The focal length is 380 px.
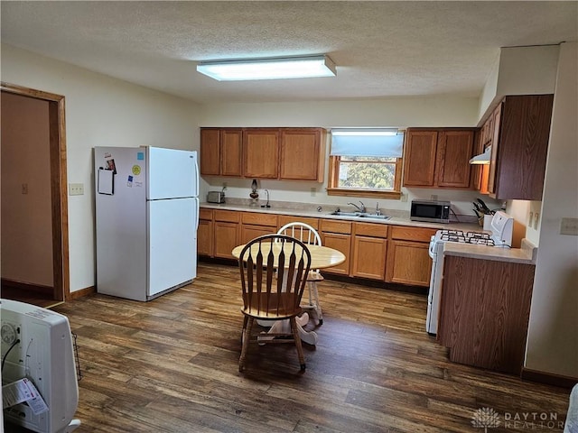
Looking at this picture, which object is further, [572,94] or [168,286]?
[168,286]

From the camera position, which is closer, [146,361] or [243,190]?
[146,361]

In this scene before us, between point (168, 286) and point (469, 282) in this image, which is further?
point (168, 286)

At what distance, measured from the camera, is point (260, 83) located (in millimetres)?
4055

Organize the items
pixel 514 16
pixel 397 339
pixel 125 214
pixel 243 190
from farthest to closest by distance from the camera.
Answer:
pixel 243 190 → pixel 125 214 → pixel 397 339 → pixel 514 16

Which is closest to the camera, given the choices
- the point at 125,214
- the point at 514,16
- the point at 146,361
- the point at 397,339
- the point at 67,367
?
the point at 67,367

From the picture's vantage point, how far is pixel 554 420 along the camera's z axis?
2180 mm

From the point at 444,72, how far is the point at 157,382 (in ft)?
11.1

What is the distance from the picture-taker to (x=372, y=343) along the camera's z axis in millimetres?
3080

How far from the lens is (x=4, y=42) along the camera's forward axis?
2.99 meters

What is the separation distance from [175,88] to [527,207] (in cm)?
389

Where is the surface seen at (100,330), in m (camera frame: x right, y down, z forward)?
(-1.56, 0.95, 3.12)

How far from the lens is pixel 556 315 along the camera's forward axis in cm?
253

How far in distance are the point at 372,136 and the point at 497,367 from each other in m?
3.08

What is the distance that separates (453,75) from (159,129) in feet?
11.3

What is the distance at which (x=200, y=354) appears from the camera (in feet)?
9.18

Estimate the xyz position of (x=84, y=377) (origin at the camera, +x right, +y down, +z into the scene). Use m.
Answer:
(-1.32, 1.04, 2.43)

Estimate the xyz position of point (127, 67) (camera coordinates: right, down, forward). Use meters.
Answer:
(-1.52, -1.41, 3.55)

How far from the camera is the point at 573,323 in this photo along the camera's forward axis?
2.51 meters

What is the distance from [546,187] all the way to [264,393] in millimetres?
2253

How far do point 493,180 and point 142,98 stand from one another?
382 centimetres

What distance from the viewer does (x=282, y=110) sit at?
521cm

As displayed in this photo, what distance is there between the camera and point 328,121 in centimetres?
501
